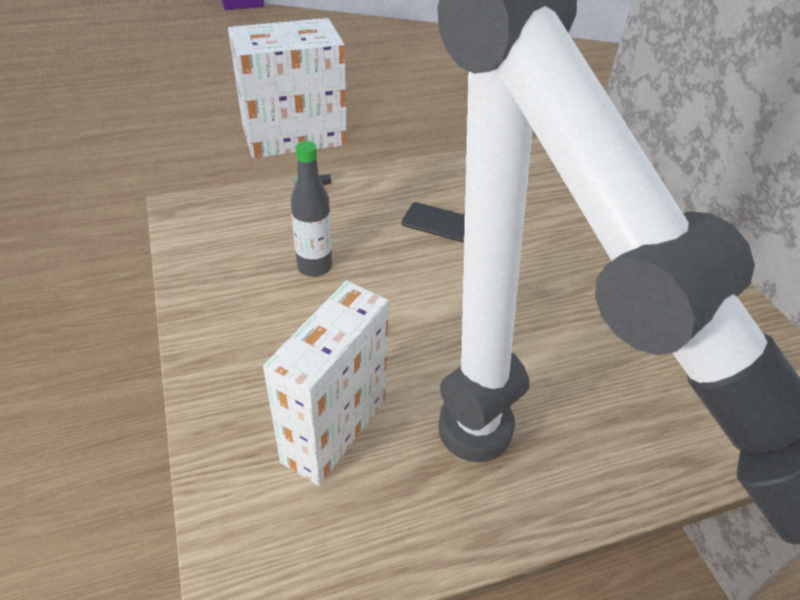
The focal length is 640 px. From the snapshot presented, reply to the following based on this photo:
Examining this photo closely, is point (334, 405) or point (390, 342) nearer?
point (334, 405)

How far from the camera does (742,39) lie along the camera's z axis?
3.354 ft

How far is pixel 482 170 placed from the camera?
578 millimetres

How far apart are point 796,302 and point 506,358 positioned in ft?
1.932

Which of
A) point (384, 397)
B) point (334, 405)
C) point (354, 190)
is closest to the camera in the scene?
point (334, 405)

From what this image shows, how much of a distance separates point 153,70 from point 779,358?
2933 mm

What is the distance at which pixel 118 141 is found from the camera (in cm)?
242.2

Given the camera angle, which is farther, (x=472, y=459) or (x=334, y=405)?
(x=472, y=459)

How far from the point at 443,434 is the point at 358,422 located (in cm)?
11.2

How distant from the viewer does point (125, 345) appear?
1.731 m

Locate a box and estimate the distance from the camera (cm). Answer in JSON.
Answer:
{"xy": [329, 380], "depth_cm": 69.5}

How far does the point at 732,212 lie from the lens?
1113mm

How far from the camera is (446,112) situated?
8.775 feet

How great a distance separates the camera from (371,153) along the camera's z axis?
2.435 m

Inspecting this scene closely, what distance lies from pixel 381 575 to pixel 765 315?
75.4 centimetres

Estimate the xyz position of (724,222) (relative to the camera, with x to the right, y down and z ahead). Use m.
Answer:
(0.230, -0.055, 0.454)

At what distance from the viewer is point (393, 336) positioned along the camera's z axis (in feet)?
3.224

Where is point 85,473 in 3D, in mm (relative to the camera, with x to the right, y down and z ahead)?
(-719, 397, 1464)
